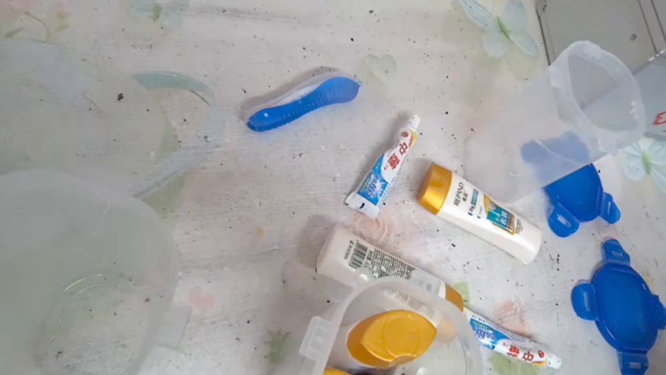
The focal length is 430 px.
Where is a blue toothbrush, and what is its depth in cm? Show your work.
Position in the image: (331, 88)
Endpoints: (246, 119), (355, 79)
Size in the image = sqrt((355 - 246)^2 + (119 - 79)^2) = 116 px
Real size: about 9.9 cm
Depth = focal length * real size / size in the image = 430 * 9.9 / 116 = 36.7 cm
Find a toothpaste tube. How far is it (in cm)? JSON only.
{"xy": [369, 196], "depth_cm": 35.0}
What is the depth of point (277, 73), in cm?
36.5
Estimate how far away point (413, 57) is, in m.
0.43
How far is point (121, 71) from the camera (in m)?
0.31
